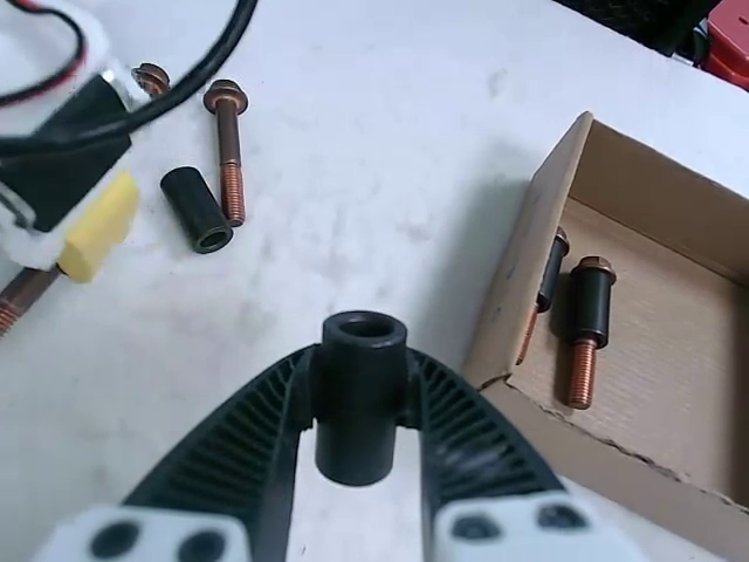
the sleeve at (357, 431) grasp width - 2.2 centimetres
the sleeve at (357, 431) maximum length - 4.3 centimetres
the sleeve at (357, 431) distance to camera - 12.3 centimetres
